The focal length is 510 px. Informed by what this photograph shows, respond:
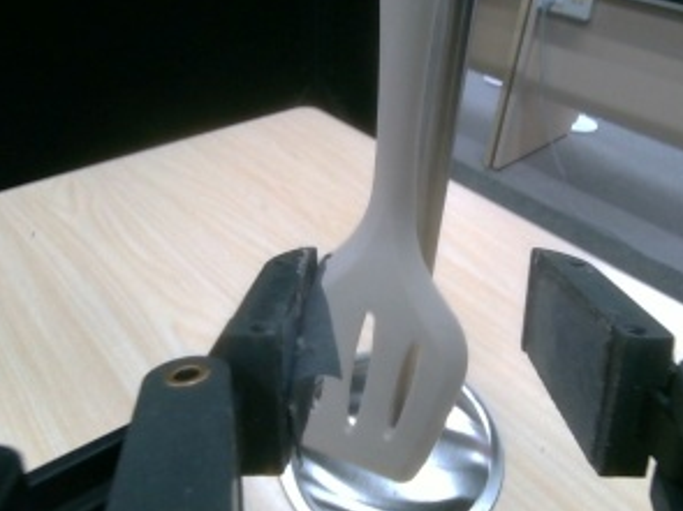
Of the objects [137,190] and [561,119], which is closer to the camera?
[137,190]

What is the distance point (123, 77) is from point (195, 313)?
1.349ft

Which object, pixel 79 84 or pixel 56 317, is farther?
pixel 79 84

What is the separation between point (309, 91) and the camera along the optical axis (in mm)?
846

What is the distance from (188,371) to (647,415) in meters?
0.066

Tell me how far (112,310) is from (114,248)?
80 millimetres

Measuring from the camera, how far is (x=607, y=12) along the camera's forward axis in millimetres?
1475

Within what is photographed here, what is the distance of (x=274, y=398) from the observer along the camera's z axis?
0.244 feet

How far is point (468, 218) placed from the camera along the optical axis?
1.750 feet

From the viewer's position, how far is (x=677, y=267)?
160.3cm

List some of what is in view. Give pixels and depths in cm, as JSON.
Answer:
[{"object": "spatula blade", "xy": [397, 366], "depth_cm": 19.8}]

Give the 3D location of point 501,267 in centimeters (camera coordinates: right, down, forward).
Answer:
(15.4, 1.1, 47.4)

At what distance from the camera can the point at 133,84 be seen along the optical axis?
681 millimetres

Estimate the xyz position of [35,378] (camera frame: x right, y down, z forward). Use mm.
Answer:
(-211, 85, 363)

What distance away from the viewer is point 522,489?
12.14 inches

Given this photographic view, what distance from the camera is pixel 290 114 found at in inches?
28.14

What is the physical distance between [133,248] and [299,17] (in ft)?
1.628

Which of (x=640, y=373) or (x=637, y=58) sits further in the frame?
(x=637, y=58)
